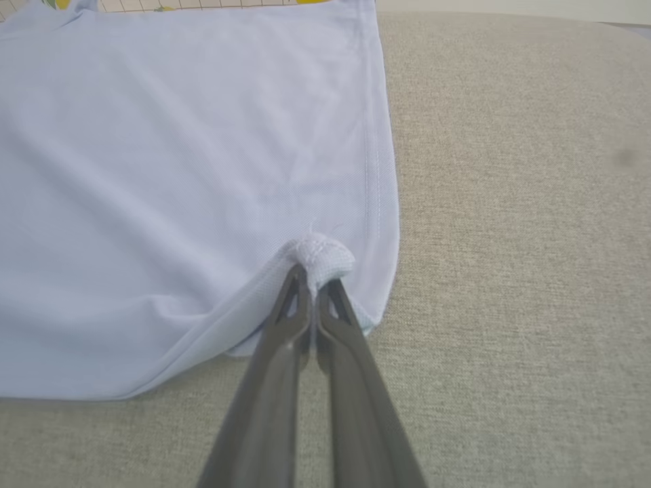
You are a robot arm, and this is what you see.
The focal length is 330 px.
Question: Checking: how far is the spot at (494, 291) from the spot at (376, 274)? In inches, please. Reply in plain English.
Answer: The 3D distance between the spot at (494, 291) and the spot at (376, 274) comes to 2.2 inches.

Question: The spot at (479, 248) or the spot at (209, 119): which one is nearer the camera? Reply in plain English.
Answer: The nearer to the camera, of the spot at (479, 248) and the spot at (209, 119), is the spot at (479, 248).

Question: Estimate, in the real 3D scene, the distance from the spot at (479, 248) to the spot at (525, 129). In inches, please. Reply in plain English.
Answer: In the real scene, the spot at (479, 248) and the spot at (525, 129) are separated by 4.2 inches, point to point.

Question: Work out how far the spot at (36, 410) is from the camera's viewpoint. In inches, please. Reply in plain English.
Answer: Along the camera's viewing axis, the spot at (36, 410) is 5.3 inches out.

